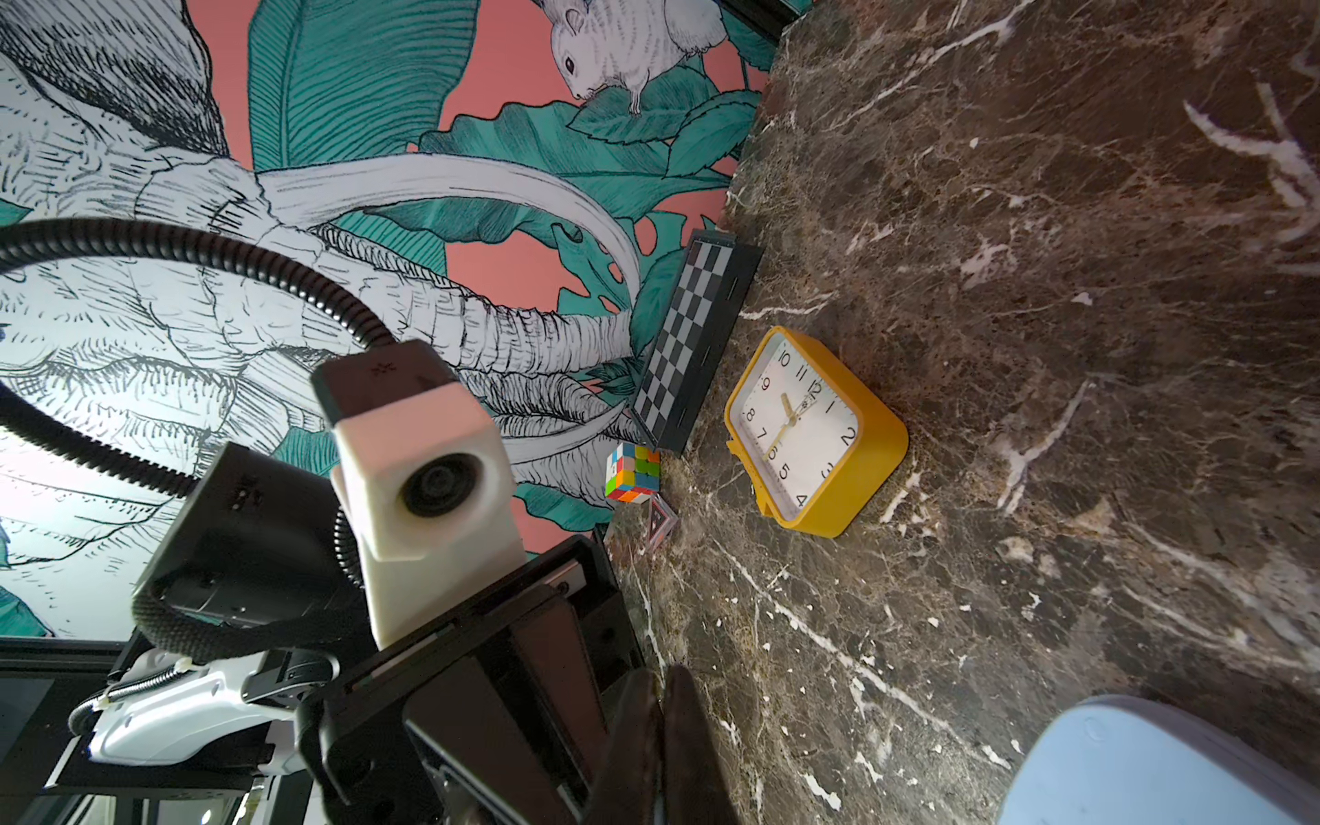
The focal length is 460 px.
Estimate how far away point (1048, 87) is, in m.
0.27
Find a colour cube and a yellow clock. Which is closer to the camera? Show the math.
Colour cube: at (634, 462), depth ≈ 59.9 cm
Yellow clock: at (818, 442), depth ≈ 33.4 cm
Depths: 33.4 < 59.9
Answer: yellow clock
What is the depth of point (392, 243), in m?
0.56
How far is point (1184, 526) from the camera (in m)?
0.18
